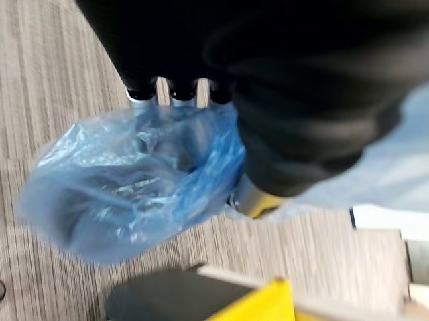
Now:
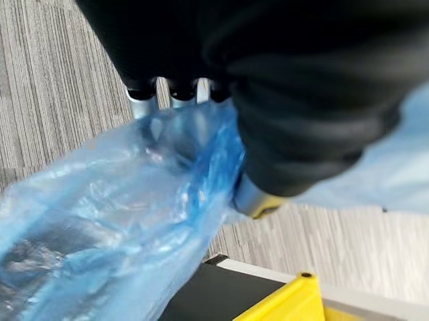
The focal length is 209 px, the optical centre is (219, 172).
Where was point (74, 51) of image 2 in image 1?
[67, 48]
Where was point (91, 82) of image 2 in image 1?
[84, 81]
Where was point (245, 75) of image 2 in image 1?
on the gripper
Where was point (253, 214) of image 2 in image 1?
on the gripper
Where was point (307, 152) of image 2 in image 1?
on the gripper
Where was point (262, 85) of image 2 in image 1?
on the gripper
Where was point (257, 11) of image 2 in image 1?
on the gripper
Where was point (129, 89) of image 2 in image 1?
on the gripper
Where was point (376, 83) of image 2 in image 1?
on the gripper
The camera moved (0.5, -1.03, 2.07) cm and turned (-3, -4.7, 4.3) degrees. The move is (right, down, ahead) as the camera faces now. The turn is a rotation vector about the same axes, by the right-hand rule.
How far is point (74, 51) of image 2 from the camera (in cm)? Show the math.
Same point in image 1: (67, 48)
Lens distortion: small
Without the rotation = (67, 48) rotated by (3, 4.7, -4.3) degrees = (79, 51)
Shift in x = 79 - 74 = 5 px, too small to triangulate
Estimated depth ≈ 52.3 cm
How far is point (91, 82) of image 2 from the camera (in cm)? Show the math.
Same point in image 1: (84, 81)
Lens distortion: small
Without the rotation = (84, 81) rotated by (3, 4.7, -4.3) degrees = (98, 82)
Shift in x = 98 - 91 = 7 px, too small to triangulate
Estimated depth ≈ 53.8 cm
